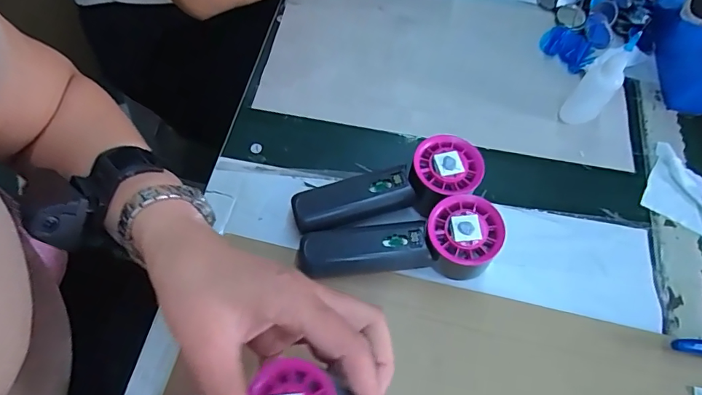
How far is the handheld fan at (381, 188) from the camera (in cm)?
38.5
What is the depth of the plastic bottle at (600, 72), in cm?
42.5
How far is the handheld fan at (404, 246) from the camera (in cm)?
36.4
